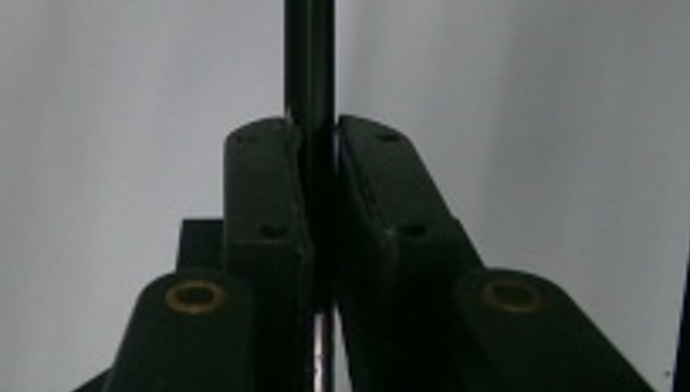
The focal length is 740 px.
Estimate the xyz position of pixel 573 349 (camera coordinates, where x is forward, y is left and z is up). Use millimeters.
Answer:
(63, -18, -12)

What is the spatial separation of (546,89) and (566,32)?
0.02 m

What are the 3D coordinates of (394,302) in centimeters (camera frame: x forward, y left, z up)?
(7.5, -0.5, -1.0)

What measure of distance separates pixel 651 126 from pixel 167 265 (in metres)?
0.15

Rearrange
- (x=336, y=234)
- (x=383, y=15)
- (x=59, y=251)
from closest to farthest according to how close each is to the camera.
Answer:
(x=336, y=234), (x=59, y=251), (x=383, y=15)

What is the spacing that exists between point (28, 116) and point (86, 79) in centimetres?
1.9

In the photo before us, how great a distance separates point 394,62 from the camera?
219 millimetres

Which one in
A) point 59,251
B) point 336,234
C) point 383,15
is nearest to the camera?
point 336,234

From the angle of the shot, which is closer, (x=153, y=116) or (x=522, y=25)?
(x=153, y=116)

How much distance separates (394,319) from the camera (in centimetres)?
7.6

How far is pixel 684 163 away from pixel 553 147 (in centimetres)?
3.9

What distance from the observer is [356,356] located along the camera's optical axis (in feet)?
0.27

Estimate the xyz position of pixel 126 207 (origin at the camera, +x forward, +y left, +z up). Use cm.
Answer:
(20.0, 6.1, -0.3)

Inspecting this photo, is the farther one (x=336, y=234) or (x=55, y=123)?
(x=55, y=123)

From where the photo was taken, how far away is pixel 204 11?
21.1cm

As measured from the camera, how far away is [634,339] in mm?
220

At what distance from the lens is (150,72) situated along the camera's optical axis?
206mm

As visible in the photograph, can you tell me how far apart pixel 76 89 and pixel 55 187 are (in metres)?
0.03

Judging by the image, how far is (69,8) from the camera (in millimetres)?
204

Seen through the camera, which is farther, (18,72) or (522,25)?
(522,25)

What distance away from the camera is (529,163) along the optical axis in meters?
0.22

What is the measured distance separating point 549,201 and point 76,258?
0.442ft

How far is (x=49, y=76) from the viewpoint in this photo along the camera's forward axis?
0.658 ft
